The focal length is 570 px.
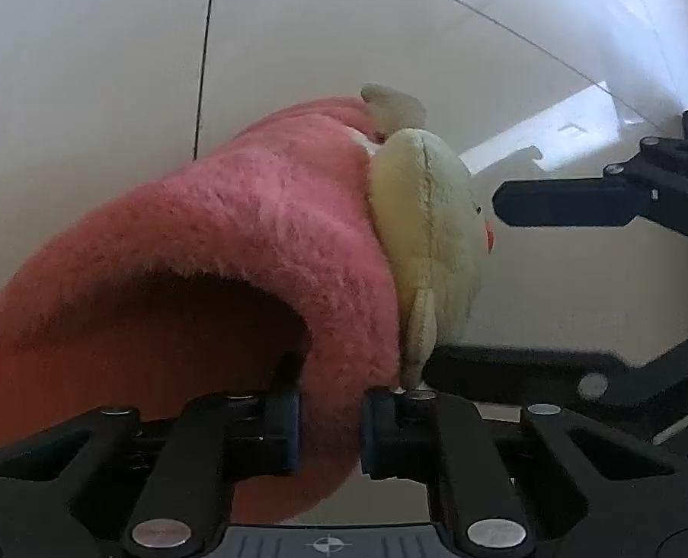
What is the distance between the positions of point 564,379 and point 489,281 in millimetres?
166

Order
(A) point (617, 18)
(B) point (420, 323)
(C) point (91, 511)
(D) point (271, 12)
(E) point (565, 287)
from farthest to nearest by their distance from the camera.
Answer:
1. (A) point (617, 18)
2. (E) point (565, 287)
3. (D) point (271, 12)
4. (B) point (420, 323)
5. (C) point (91, 511)

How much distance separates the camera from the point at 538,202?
0.641 feet

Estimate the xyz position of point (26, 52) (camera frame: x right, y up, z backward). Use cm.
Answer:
(-11.7, 8.2, -17.5)

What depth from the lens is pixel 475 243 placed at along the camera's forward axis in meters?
0.142

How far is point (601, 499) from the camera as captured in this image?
0.211 ft

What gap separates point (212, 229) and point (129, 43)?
12.5 centimetres

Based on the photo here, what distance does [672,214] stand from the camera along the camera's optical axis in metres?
0.171

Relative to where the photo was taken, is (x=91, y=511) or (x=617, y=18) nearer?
(x=91, y=511)

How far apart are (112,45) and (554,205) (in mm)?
178

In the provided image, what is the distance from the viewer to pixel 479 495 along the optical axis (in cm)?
6.8

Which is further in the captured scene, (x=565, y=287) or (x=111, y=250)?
(x=565, y=287)

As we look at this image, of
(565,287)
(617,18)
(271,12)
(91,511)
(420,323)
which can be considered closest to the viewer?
(91,511)

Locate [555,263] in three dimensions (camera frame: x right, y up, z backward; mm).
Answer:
(128, 8, -330)

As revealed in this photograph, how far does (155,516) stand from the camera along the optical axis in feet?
0.204

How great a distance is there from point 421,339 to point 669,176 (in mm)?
114

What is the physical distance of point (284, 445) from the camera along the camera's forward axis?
9.4cm

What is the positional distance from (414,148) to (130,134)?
0.366ft

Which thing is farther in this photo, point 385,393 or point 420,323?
point 420,323

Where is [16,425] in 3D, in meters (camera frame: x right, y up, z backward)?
(-0.081, -0.038, -0.123)

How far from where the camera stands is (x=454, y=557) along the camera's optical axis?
57 mm

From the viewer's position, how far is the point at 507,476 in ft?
0.236

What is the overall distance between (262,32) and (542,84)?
226 mm
